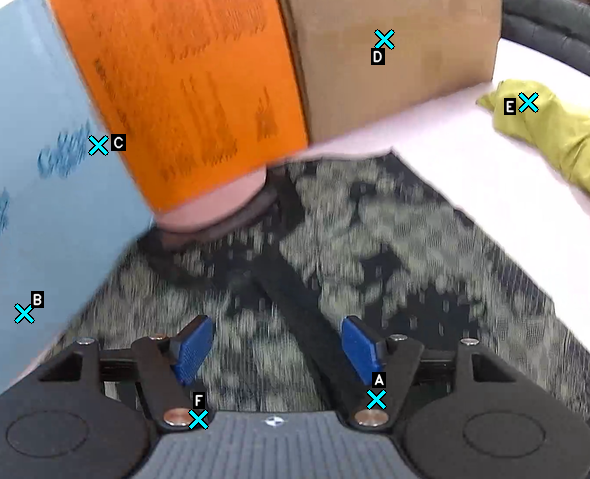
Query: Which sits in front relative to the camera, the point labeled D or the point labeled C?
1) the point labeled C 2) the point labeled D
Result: 1) the point labeled C
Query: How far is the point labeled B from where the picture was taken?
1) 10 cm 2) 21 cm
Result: 2) 21 cm
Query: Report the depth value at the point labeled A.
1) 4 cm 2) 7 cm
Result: 2) 7 cm
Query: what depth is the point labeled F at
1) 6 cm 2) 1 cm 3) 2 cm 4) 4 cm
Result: 1) 6 cm
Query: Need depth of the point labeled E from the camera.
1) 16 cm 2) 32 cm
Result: 2) 32 cm
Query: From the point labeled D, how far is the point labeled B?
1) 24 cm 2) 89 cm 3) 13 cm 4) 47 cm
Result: 4) 47 cm
